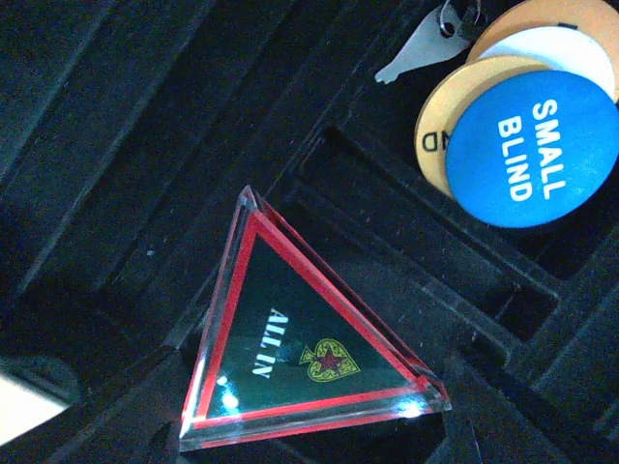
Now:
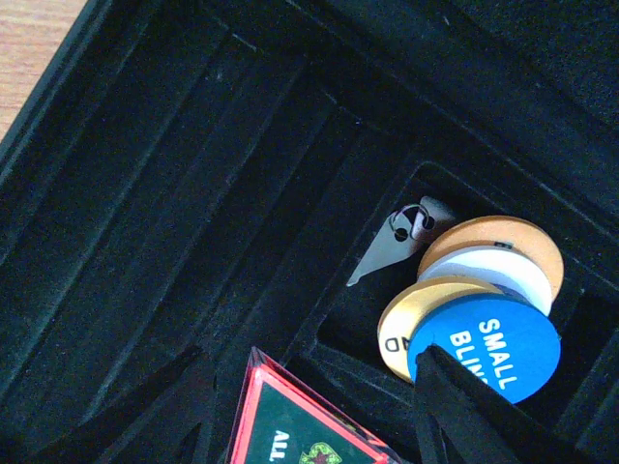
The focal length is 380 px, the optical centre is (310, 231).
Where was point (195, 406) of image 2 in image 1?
on the gripper
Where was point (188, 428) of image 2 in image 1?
on the gripper
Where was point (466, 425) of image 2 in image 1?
on the gripper
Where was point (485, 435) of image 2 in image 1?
on the gripper
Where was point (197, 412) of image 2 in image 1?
on the gripper
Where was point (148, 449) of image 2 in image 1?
on the gripper
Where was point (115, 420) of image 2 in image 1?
on the gripper
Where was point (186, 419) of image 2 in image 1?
on the gripper
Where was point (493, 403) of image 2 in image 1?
on the gripper
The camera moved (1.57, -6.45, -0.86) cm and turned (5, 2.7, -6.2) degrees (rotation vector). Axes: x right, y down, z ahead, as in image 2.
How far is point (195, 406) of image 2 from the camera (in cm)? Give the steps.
In image 1: it moves with the camera, so can't triangulate
Estimated depth ≈ 8.1 cm
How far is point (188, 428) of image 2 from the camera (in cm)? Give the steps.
In image 1: it moves with the camera, so can't triangulate
Estimated depth ≈ 7.9 cm
